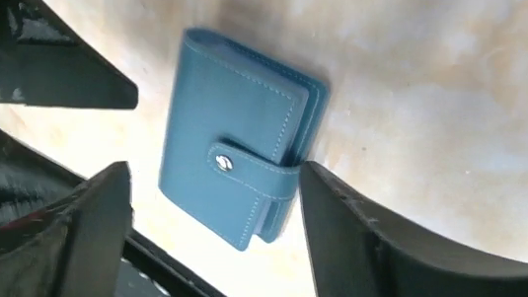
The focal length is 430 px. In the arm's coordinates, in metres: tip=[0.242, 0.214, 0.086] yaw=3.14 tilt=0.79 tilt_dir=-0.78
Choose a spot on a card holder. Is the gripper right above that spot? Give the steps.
Card holder: pixel (242, 137)
Going straight down, the gripper lands at: (286, 123)
Offset right in the picture ≈ -0.023 m
Offset up in the picture ≈ -0.013 m
Picture right, in the arm's axes = (cos(yaw), sin(yaw)) = (cos(3.14), sin(3.14)) = (-1.000, 0.002)
Picture up, in the arm's axes = (-sin(yaw), cos(yaw)) = (-0.002, -1.000)
Move = offset right × picture right + offset up × picture up = -0.023 × (-1.000, 0.002) + (-0.013) × (-0.002, -1.000) = (0.023, 0.013) m
New position = tip + move = (0.242, 0.214) + (0.023, 0.013) = (0.265, 0.227) m
Distance to move = √(0.023² + 0.013²) = 0.026 m
Lined up (within 0.02 m)? 0.026 ≥ 0.02, so no
